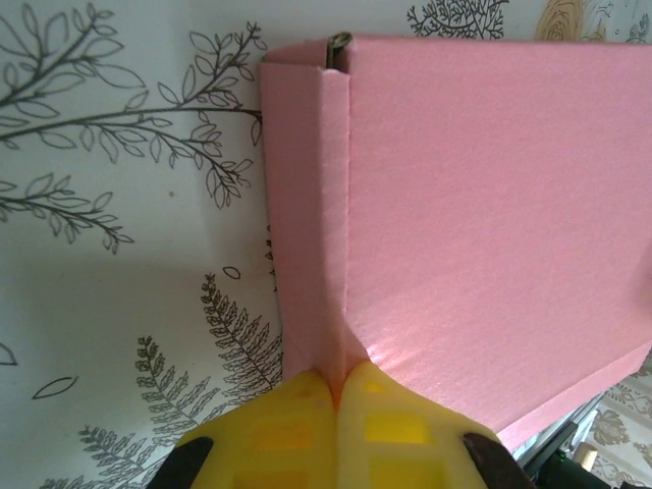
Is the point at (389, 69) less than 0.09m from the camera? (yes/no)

yes

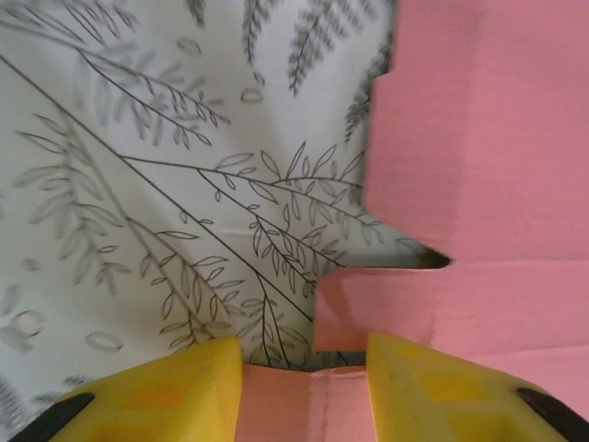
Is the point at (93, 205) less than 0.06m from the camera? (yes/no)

no

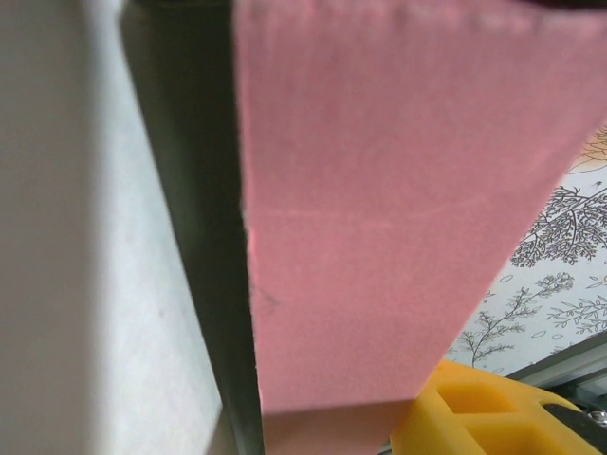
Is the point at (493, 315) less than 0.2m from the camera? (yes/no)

no

